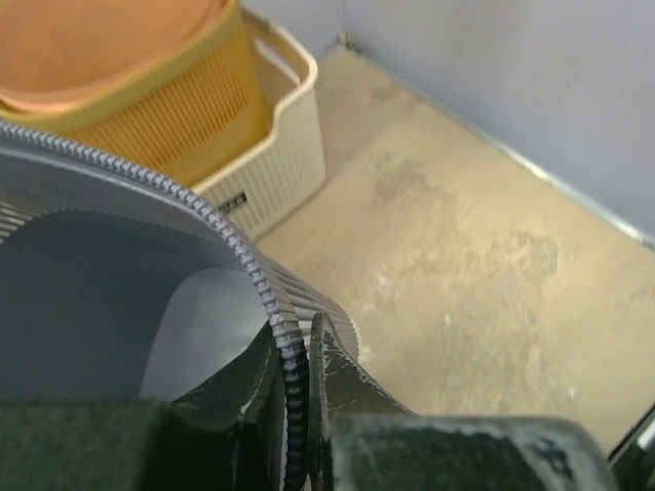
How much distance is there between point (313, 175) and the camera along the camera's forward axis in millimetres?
622

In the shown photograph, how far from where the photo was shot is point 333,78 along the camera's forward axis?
78.2 cm

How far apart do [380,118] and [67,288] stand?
59.8cm

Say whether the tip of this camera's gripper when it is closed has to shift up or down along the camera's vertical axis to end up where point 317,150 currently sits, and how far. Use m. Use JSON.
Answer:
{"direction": "up", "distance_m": 0.153}

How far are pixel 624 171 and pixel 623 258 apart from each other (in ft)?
0.376

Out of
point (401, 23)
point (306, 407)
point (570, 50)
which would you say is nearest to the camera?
point (306, 407)

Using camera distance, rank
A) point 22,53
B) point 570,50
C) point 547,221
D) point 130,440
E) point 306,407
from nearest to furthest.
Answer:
point 130,440 → point 306,407 → point 22,53 → point 570,50 → point 547,221

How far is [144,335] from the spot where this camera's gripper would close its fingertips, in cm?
11.5

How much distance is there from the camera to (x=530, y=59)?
22.72 inches

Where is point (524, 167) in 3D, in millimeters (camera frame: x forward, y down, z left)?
(635, -113, -284)

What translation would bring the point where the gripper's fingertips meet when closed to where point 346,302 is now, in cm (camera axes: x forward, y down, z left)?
(42.0, 4.8, -3.2)

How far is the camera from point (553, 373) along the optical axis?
49.0 centimetres

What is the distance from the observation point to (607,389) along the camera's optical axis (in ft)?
1.557

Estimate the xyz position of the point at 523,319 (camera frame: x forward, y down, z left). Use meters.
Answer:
(0.525, 0.089, -0.235)

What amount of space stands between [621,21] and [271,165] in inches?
16.11

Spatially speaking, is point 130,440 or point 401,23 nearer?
point 130,440

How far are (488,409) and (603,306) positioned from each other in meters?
0.190

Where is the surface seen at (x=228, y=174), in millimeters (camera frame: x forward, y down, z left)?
(494, -79, 111)

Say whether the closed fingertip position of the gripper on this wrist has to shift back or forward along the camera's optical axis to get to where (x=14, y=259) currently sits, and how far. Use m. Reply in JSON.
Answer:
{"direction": "forward", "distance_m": 0.051}

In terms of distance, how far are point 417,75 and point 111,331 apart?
0.698m

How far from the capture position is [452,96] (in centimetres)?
72.7

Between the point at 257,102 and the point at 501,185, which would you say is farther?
the point at 501,185

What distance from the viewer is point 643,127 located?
0.514 m

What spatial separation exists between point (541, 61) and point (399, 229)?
0.925ft

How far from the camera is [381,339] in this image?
53.8 cm

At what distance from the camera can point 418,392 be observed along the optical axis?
0.500m

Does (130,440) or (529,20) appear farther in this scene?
(529,20)
